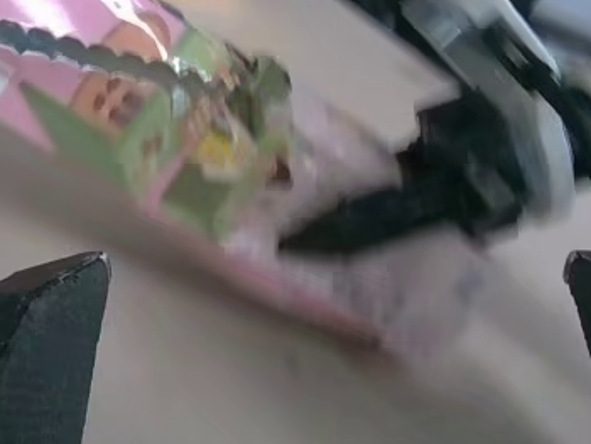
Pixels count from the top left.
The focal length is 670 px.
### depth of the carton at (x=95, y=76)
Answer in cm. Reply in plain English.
Estimated at 22.1 cm.

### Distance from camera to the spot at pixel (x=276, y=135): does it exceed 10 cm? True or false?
True.

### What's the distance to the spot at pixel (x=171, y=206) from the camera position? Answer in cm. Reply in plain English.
Depth: 23.8 cm.

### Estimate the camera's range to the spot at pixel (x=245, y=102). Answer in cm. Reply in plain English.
The depth is 24.1 cm.

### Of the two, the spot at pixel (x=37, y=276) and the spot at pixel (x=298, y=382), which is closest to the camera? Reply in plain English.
Pretty sure it's the spot at pixel (x=37, y=276).

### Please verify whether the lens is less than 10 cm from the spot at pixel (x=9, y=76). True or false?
False.

